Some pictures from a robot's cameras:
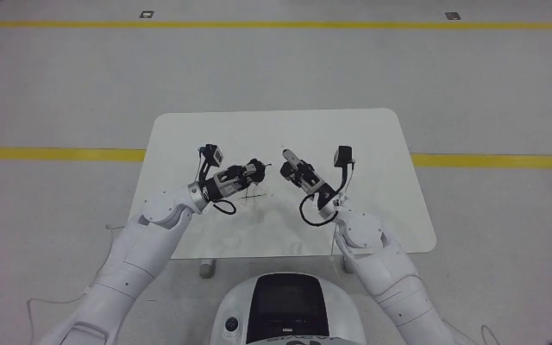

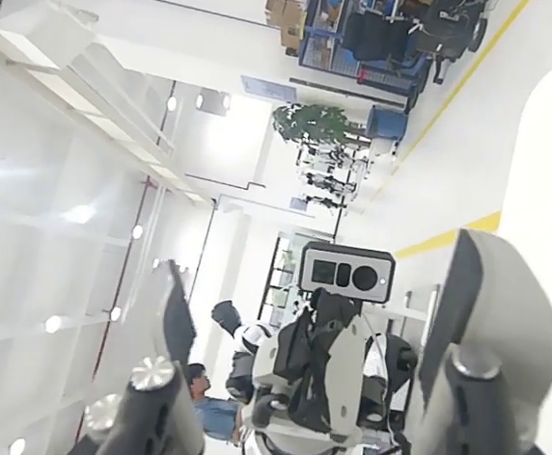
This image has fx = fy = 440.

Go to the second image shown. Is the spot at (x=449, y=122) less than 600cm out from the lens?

yes

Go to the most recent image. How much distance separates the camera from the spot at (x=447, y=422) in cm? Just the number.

7

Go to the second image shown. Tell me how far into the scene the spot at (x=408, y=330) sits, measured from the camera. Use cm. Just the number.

324

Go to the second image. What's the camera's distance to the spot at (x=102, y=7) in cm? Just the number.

570

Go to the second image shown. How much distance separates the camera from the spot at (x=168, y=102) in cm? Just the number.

802

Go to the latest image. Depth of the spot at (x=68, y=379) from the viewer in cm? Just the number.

676

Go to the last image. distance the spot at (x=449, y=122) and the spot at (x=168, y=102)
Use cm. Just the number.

563

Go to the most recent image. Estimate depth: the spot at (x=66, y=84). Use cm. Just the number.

570

